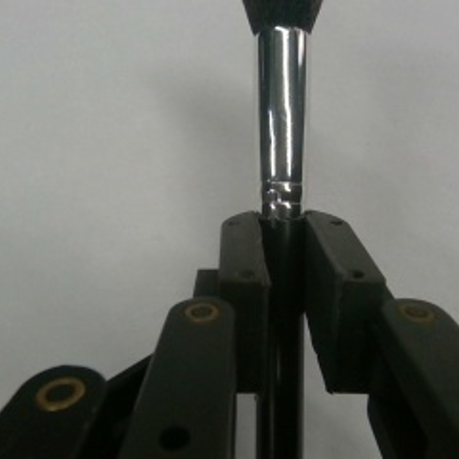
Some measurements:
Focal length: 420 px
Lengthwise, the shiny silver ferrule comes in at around 41 millimetres.
